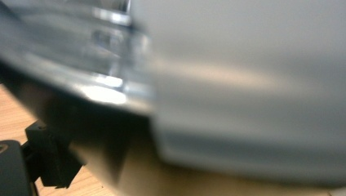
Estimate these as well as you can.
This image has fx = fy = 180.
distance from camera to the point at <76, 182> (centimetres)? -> Roughly 24.2 cm from the viewpoint.
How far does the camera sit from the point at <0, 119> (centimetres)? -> Looks like 30.9 cm.
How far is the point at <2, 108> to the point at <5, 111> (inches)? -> ~0.5 in
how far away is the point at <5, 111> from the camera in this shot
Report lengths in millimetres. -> The depth is 321 mm.
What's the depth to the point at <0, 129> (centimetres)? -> About 29.5 cm from the camera.
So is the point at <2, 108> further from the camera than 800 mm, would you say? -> no
